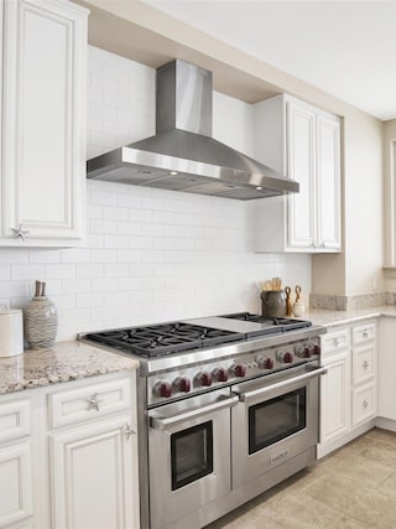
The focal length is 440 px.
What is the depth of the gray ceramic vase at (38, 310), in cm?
214.5
